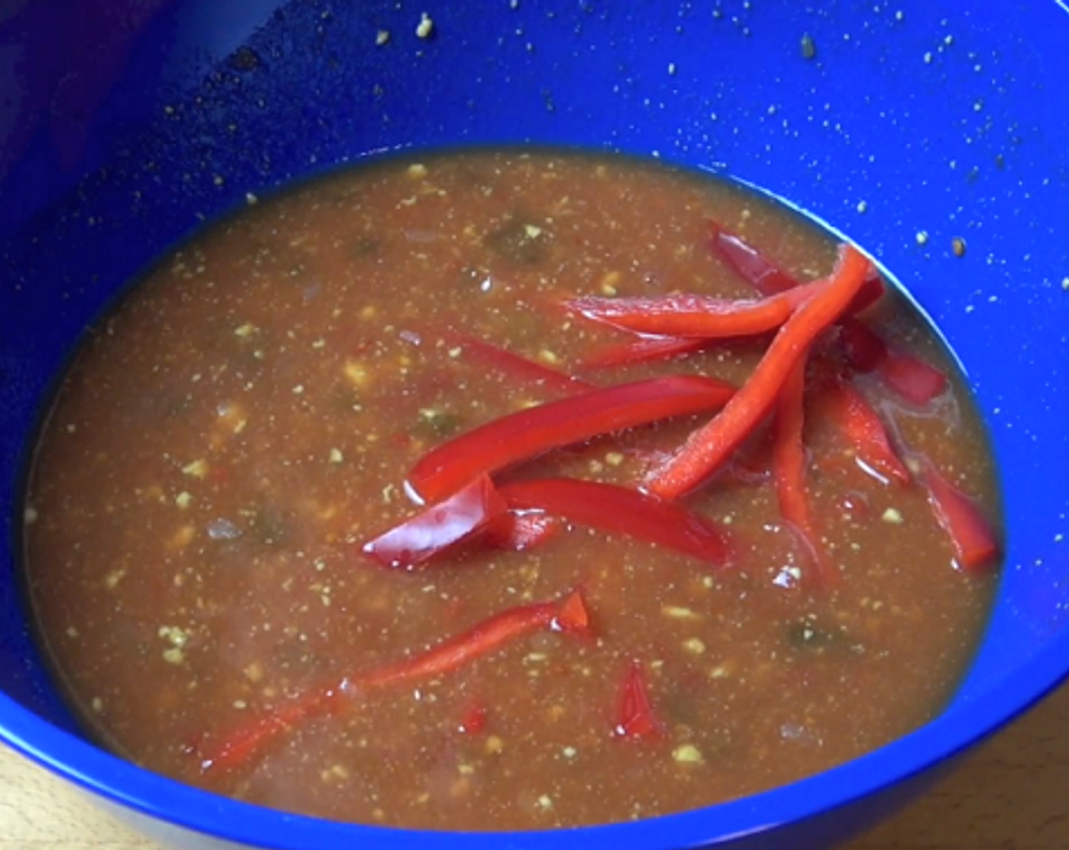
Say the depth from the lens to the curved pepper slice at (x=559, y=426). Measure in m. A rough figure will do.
approximately 0.43 metres

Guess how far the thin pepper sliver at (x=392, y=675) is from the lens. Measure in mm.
approximately 397 millimetres

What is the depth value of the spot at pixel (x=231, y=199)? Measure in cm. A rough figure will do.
approximately 50 centimetres

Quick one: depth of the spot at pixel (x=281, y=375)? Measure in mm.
approximately 448 millimetres

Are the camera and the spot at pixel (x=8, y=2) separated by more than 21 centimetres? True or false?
true

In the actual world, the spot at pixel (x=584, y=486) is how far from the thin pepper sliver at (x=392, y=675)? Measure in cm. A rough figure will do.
approximately 5 centimetres

